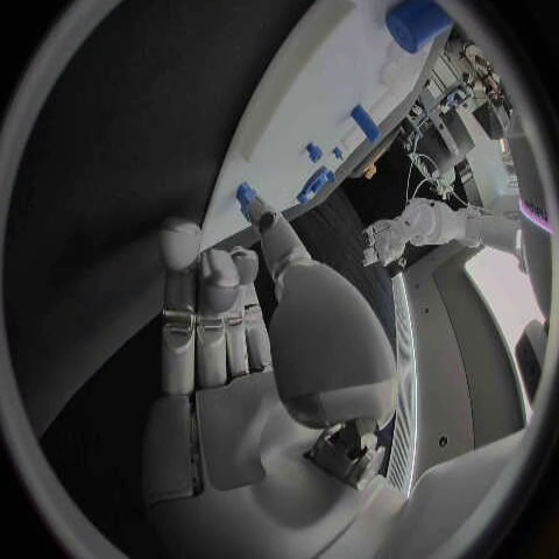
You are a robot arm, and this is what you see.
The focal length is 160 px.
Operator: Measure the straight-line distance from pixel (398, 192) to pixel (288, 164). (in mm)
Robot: 3078mm.
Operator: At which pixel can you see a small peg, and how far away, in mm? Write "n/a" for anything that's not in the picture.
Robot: (246, 196), 137mm
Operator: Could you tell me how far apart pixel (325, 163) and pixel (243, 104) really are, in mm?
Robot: 231mm.
